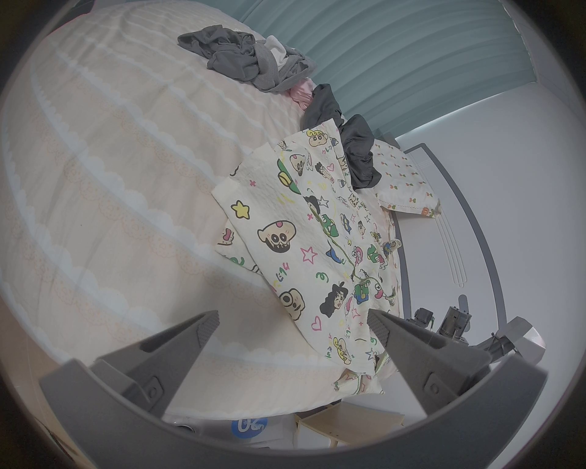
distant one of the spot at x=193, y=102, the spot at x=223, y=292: The spot at x=193, y=102.
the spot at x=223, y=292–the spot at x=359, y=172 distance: 42.5 centimeters.
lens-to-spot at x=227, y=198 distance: 16.3 centimeters.
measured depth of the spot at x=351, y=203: 42.3 centimeters.
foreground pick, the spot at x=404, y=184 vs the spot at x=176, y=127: The spot at x=176, y=127.
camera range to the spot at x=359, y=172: 39.8 centimeters.
